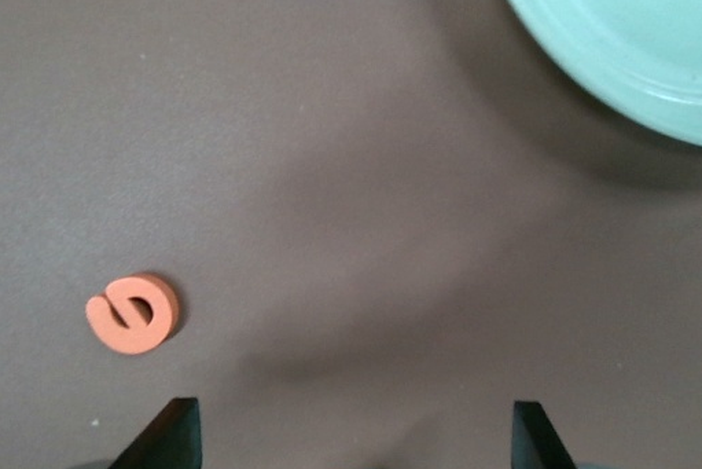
(1) Before approaching the blue plate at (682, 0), how far must I move horizontally and vertically to be lined up, in cm? Leave out the unit. Use signs: + is right and down.
Solution: 11.1, -13.3
(2) Checking: how far is the blue plate from my camera right now, in cm? Leave out the unit.
Solution: 18.4
